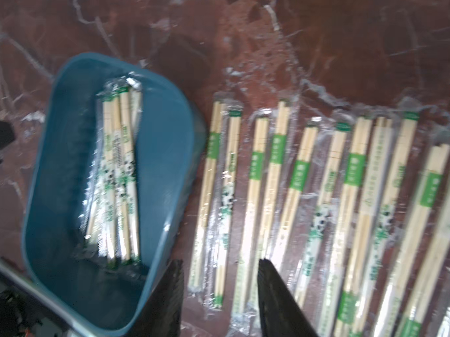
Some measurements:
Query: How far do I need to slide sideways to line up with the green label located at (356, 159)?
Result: 12.2 cm right
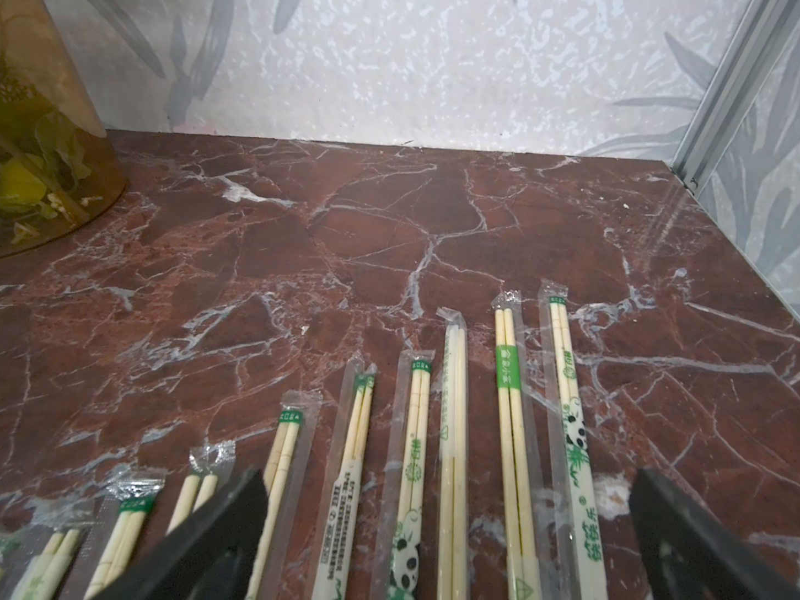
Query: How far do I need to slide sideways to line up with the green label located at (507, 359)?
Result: 3.5 cm right
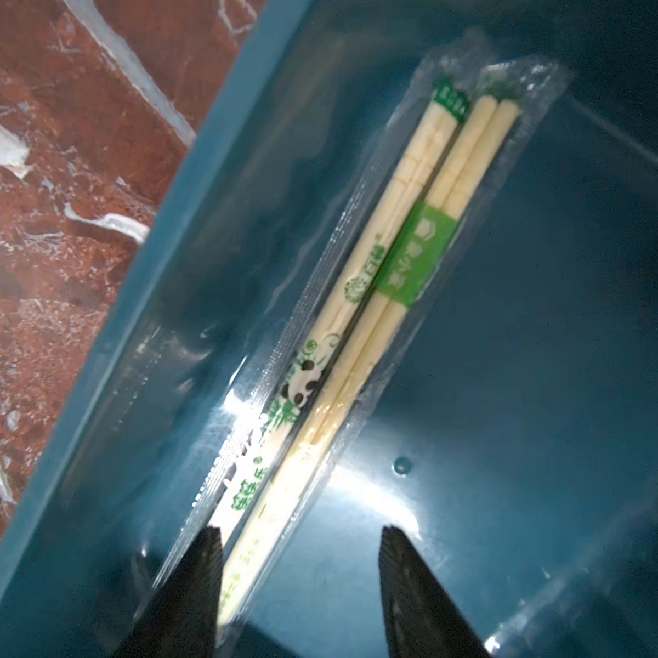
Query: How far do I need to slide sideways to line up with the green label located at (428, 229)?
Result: 3.6 cm right
